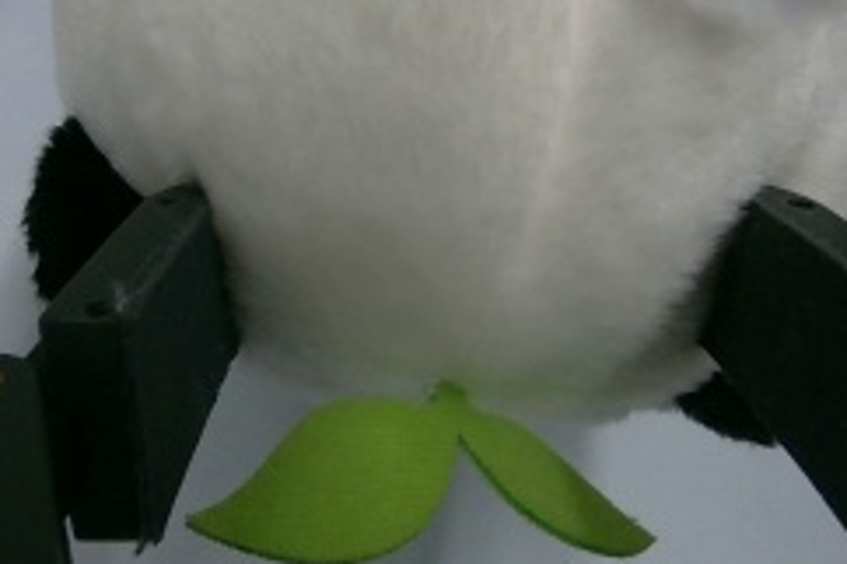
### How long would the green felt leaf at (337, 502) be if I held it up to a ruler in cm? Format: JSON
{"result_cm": 2.3}

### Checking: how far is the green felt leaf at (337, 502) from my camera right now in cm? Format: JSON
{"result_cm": 7.6}

